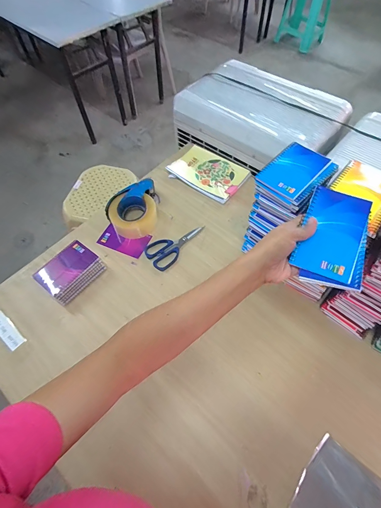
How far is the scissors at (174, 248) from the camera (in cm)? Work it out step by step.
Opposite edges: (153, 267), (204, 226)
Physical size across the line of sight ≈ 18.2 cm
Apparent size = √((204 - 153)² + (267 - 226)²) = 65 px
Focal length ≈ 280 px
Depth = focal length · physical size / apparent size = 280 · 18.2 / 65 = 78.4 cm
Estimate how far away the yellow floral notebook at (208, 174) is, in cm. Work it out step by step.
Opposite edges: (177, 159), (237, 191)
Physical size across the line of sight ≈ 22.5 cm
Apparent size = √((237 - 177)² + (191 - 159)²) = 68 px
Depth = focal length · physical size / apparent size = 280 · 22.5 / 68 = 92.6 cm
